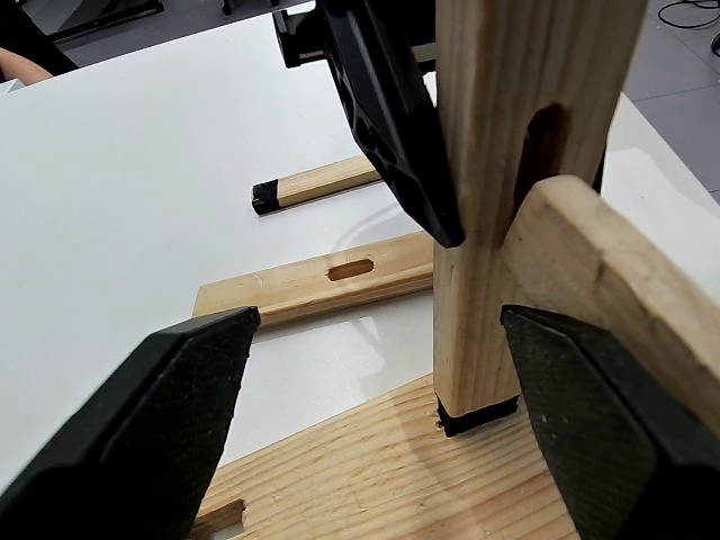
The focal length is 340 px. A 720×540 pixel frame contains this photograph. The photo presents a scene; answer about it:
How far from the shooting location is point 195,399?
68 millimetres

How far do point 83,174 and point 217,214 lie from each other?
0.639ft

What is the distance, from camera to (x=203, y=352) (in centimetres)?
7.1

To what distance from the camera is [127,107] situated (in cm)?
42.9

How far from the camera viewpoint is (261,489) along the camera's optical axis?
0.162 metres

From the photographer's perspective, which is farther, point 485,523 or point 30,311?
point 30,311

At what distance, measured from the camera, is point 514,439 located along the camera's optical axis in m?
0.157

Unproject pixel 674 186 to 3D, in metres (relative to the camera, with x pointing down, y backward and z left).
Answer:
(-0.075, -0.239, -0.213)

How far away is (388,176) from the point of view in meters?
0.096

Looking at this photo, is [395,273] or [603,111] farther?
[395,273]

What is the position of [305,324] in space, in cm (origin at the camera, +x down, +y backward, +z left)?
(2.2, -23.2, 4.5)

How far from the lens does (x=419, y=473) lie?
15.5 centimetres

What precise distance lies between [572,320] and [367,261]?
169 mm

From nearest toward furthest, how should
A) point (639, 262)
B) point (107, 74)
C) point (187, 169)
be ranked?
point (639, 262) < point (187, 169) < point (107, 74)

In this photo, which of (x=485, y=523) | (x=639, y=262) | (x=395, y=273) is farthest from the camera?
(x=395, y=273)

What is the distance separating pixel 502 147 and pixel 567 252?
1.06 inches

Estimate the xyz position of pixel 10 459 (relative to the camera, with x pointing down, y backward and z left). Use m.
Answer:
(0.108, -0.215, 0.233)

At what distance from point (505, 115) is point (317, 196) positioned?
23.7cm

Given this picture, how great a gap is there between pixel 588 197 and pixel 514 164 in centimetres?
1.7

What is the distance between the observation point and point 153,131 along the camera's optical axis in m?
0.390

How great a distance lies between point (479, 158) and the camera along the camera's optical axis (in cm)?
7.6

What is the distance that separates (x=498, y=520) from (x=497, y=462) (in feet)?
0.071

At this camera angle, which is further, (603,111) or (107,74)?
(107,74)
